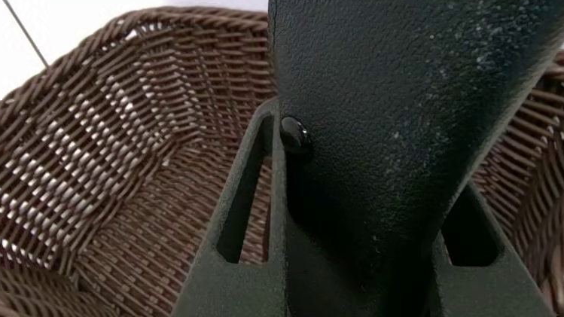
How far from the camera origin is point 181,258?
288 mm

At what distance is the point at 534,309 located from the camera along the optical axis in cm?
7.2

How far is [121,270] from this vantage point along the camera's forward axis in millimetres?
292

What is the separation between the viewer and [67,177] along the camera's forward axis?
1.002ft

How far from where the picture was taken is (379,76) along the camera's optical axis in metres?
0.07

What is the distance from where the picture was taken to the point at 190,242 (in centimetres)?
29.5

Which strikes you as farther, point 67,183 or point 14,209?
point 67,183

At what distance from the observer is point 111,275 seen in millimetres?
291

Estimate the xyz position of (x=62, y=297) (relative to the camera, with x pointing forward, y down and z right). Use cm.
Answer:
(24.9, 6.9, -10.9)

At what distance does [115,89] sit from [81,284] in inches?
4.85

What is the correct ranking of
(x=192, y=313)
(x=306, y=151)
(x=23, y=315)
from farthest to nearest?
(x=23, y=315)
(x=306, y=151)
(x=192, y=313)

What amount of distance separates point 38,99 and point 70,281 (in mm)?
108

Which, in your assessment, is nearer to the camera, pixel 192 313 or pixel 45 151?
pixel 192 313

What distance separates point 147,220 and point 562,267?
0.799ft

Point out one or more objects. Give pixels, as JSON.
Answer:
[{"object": "long black case", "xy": [412, 9]}]

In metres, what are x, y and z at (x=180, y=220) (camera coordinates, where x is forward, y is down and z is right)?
(0.309, 0.039, -0.063)

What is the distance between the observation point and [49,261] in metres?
0.29

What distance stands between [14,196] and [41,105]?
0.178 feet
